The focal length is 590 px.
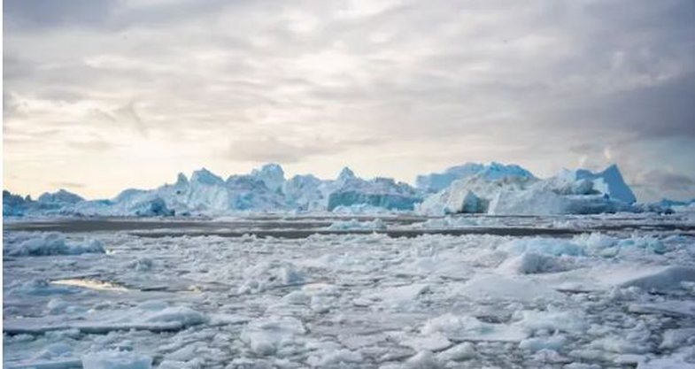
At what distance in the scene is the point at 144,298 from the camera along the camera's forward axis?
8227mm

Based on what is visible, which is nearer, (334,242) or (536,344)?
(536,344)

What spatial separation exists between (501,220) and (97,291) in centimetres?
3841

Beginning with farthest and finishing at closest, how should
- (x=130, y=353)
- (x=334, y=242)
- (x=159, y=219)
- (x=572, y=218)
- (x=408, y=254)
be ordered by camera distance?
1. (x=159, y=219)
2. (x=572, y=218)
3. (x=334, y=242)
4. (x=408, y=254)
5. (x=130, y=353)

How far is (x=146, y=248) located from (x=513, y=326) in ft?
49.0

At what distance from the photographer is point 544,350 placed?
4.99 m

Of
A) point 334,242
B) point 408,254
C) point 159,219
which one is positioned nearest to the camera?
point 408,254

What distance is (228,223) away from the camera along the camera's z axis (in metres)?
48.3

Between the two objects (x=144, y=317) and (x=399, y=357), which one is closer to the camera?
(x=399, y=357)

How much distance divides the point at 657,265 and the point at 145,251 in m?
13.0

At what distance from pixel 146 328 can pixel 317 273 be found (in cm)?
541

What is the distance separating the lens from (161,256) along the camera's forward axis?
15.3 metres

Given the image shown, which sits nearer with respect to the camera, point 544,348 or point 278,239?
point 544,348

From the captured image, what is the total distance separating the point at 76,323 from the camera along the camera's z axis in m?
6.15

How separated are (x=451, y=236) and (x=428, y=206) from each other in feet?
168

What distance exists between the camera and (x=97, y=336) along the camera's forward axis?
18.2ft

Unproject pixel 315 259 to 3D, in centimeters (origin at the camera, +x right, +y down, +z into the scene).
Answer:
(-73, 172, 1354)

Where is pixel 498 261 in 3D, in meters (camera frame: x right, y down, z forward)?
(3.18, 1.63, 12.53)

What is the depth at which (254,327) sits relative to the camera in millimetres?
5879

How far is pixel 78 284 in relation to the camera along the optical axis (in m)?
10.0

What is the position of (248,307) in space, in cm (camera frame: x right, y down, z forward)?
(-123, 153, 736)

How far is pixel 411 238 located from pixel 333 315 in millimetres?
15470

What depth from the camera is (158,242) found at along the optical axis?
2117cm
